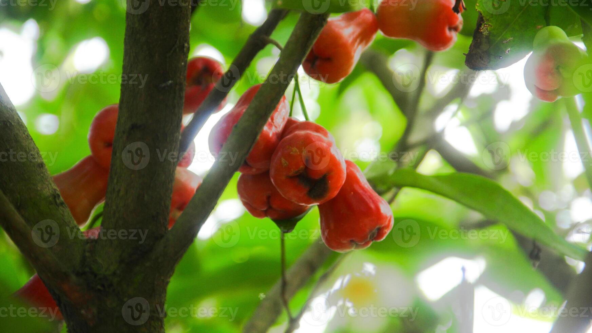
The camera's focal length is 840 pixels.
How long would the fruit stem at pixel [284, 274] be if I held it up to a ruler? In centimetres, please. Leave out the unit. 7.1
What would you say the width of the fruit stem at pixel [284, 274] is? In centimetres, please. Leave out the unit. 0.3
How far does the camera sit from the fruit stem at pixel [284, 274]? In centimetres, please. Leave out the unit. 65.4
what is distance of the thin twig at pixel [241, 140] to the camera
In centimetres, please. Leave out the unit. 48.5
